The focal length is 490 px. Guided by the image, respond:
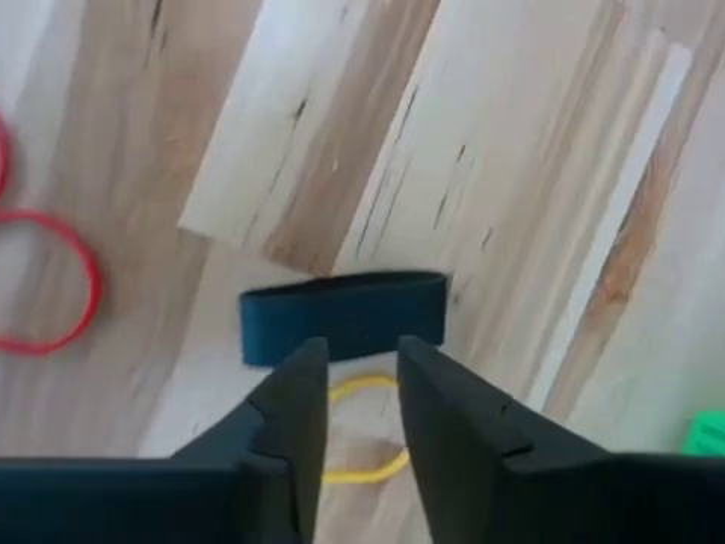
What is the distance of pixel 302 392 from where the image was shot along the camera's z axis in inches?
2.99

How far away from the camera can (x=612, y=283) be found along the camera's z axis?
0.172 m

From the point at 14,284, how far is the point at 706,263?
0.721 ft

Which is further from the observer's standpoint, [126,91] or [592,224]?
[592,224]

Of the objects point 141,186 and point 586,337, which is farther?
point 586,337

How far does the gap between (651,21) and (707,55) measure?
25mm

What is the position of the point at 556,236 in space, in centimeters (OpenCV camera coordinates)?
(6.2, -1.1, 16.2)

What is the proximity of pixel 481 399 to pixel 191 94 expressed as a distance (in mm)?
100

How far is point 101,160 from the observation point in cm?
11.7

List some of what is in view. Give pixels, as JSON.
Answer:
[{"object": "black rubber band", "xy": [343, 318]}, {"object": "yellow band", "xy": [358, 390]}]

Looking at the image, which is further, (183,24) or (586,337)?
(586,337)

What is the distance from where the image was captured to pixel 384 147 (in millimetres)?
139

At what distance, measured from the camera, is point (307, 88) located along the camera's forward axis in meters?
0.130

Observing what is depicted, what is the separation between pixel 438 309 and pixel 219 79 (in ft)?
0.290

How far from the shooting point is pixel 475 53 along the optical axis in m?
0.144

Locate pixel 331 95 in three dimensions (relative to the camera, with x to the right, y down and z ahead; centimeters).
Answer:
(-0.9, -4.8, 13.2)

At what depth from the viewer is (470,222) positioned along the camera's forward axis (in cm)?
15.2

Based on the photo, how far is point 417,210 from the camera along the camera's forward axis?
0.146 meters
